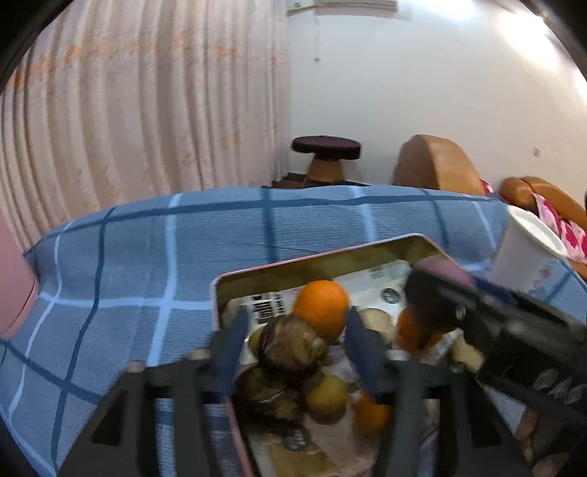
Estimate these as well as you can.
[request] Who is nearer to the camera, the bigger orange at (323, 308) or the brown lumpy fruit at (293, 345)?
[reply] brown lumpy fruit
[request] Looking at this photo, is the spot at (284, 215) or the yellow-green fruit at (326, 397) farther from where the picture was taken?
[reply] spot at (284, 215)
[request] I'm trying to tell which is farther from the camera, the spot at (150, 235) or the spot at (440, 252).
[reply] spot at (150, 235)
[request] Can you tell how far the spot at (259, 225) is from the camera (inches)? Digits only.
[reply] 8.7
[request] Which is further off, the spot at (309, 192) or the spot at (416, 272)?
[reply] spot at (309, 192)
